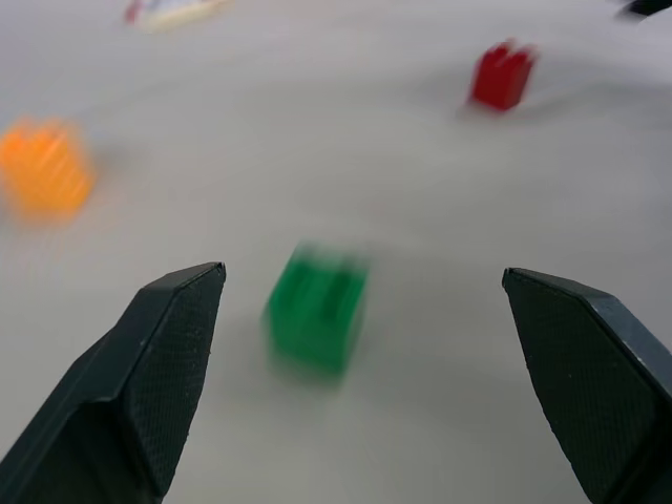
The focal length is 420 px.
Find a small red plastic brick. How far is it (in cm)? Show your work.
Pixel: (502, 68)
Opposite edges: (477, 65), (526, 83)
Span in pixels = sqrt((526 - 477)**2 + (83 - 65)**2) = 52 px
True span ~ 4.0 cm
Distance from the camera = focal length * true span / span in pixels = 420 * 4.0 / 52 = 32.3 cm
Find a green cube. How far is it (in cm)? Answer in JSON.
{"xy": [316, 303], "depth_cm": 14.6}
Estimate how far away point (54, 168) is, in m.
0.216
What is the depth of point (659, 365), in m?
0.061
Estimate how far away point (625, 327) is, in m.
0.068
